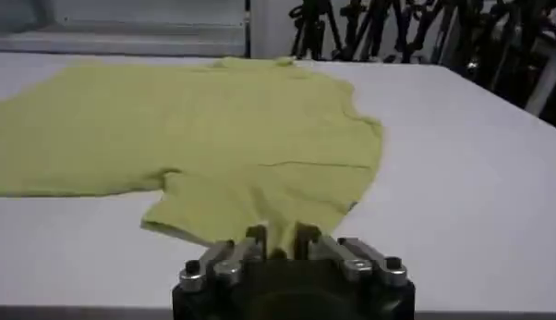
Locate the shirt and estimate the distance from the camera (millimeters). Not visible? Then just say null.
(225, 141), 351 mm
Of the spot at pixel (126, 209) and the spot at pixel (337, 67), which lies nearer to the camera? Reply in plain English.
The spot at pixel (126, 209) is in front.
How far is the spot at pixel (188, 65) from where the picture was taken? No need to be exact. Reply in plain English.
Depth: 616 mm.
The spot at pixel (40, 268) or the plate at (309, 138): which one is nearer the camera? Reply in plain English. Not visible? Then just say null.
null
